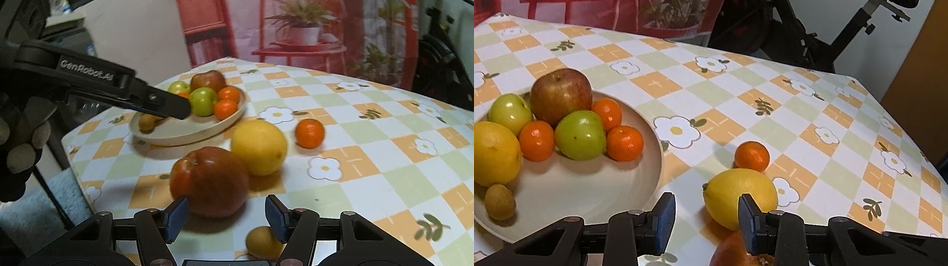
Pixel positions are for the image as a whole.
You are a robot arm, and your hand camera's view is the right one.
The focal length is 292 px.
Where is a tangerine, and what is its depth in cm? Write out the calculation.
Location: (752, 155)
Opposite edges: (735, 152), (770, 159)
Span in pixels = √((770 − 735)² + (159 − 152)²) = 36 px
Actual span ≈ 3.8 cm
Distance from the camera = focal length × actual span ÷ span in pixels = 292 × 3.8 ÷ 36 = 30.8 cm
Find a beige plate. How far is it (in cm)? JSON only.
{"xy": [564, 199], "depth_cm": 22.2}
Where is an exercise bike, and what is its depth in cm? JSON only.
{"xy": [786, 12], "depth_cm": 125.0}
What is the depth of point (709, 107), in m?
0.393
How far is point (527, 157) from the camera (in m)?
0.224
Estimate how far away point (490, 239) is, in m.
0.173
